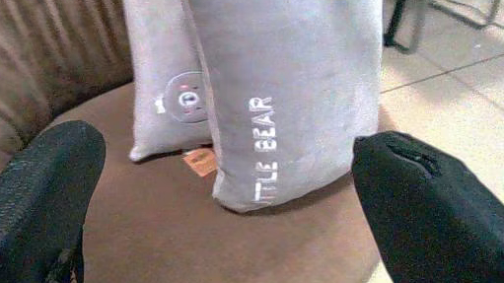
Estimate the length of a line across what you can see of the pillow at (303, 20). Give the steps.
Actual size ≈ 20.5 cm
Edge pixels: (199, 43), (381, 3)
Size in the image = √((381 - 199)² + (43 - 3)²) = 186 px
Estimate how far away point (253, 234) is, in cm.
52.0
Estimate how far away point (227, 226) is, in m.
0.526
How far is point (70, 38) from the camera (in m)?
0.692
